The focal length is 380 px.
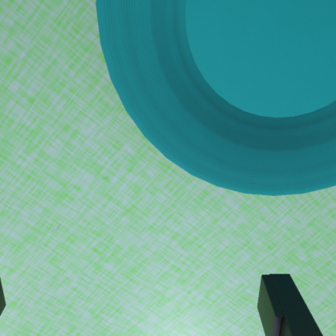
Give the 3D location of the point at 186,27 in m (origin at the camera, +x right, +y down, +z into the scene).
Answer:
(0.008, -0.064, 0.173)

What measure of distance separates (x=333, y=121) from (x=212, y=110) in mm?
62

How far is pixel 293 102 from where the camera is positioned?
0.626ft

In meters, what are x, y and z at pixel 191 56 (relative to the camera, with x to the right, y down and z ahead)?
(0.011, -0.052, 0.178)

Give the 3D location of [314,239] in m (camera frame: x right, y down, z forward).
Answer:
(0.089, 0.043, 0.230)

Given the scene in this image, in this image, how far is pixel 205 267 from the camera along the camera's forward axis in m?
0.23

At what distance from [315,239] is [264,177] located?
6.6 cm

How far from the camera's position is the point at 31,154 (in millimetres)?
196

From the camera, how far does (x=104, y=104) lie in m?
0.19

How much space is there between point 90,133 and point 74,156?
16mm

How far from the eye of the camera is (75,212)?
212 millimetres

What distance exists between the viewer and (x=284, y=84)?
0.613 ft

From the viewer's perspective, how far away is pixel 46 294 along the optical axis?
23.3cm

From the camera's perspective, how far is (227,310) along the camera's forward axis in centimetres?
24.8

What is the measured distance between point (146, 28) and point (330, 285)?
19.6 centimetres

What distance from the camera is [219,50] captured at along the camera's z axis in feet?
0.58
